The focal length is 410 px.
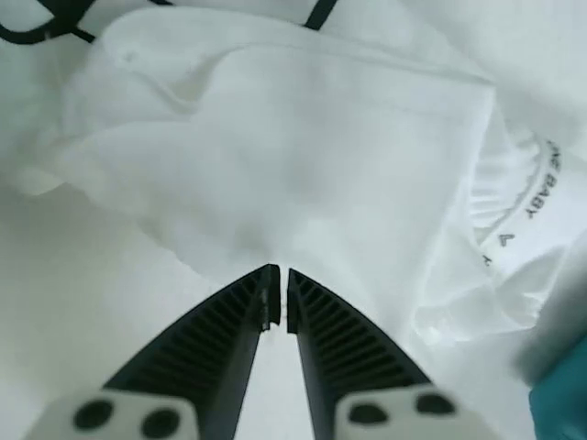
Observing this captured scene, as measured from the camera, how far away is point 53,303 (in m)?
0.18

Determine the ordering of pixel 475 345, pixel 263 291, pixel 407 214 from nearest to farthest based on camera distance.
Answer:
pixel 263 291, pixel 407 214, pixel 475 345

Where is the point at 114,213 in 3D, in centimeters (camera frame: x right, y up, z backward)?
(-7.1, 0.3, -15.8)

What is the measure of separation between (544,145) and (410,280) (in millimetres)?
63

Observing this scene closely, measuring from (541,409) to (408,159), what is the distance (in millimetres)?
119

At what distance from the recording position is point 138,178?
141 mm

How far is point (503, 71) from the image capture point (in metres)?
0.13

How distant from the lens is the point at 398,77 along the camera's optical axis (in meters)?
0.13

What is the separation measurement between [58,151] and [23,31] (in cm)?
3.8

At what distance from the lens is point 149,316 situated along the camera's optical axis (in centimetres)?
18.0

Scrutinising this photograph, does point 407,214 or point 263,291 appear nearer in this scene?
point 263,291

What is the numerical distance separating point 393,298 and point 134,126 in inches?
4.30

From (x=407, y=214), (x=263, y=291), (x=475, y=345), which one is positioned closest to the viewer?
(x=263, y=291)

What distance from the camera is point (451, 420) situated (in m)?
0.07

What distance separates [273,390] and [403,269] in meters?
0.09

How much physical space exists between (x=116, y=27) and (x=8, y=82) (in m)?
0.04

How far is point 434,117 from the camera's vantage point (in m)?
0.13

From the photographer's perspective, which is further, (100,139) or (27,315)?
(27,315)

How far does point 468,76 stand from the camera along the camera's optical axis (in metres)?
0.13

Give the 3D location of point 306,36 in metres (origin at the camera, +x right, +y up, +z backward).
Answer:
(0.001, 0.056, -0.126)

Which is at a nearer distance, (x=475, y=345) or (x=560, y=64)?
(x=560, y=64)

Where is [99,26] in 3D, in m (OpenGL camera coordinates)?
(-0.062, 0.060, -0.127)

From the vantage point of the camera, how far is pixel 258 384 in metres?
0.20
